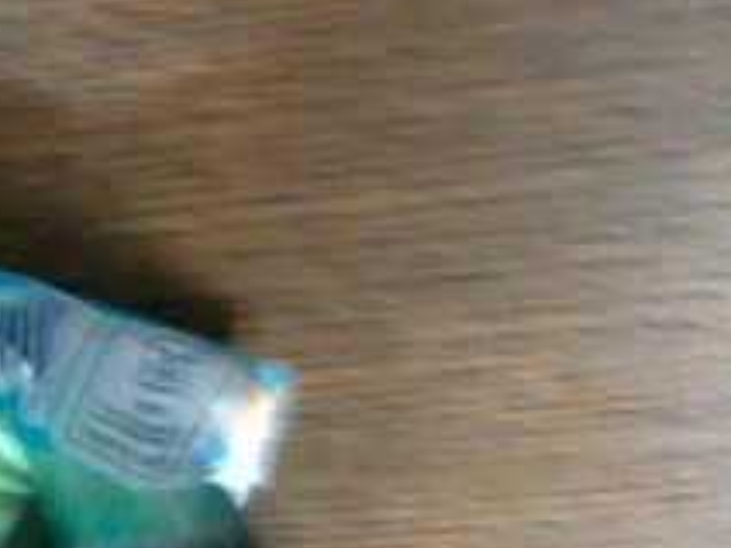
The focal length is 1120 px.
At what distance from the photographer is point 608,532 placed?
0.12 m

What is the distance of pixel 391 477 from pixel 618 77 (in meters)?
0.04

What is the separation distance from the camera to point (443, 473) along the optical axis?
0.375 ft

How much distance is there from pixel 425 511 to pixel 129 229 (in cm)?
4.2

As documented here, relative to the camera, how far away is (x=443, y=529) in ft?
0.39

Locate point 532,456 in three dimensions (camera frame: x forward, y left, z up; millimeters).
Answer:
(113, -15, -17)

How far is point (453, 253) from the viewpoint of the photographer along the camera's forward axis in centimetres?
10.0

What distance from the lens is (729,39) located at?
0.296ft

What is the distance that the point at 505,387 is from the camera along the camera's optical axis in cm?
10.8

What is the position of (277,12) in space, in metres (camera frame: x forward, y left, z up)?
(0.087, 0.007, 0.021)

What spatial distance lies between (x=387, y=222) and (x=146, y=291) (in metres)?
0.02

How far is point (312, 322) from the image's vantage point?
0.341 feet

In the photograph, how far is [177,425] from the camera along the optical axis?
0.09m

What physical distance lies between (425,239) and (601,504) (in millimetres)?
35

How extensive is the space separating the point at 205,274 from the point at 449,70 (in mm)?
28

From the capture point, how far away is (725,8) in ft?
0.29

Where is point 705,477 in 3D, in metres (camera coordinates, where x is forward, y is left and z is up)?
(0.115, -0.031, -0.018)

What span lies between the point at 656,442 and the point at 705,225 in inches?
0.92
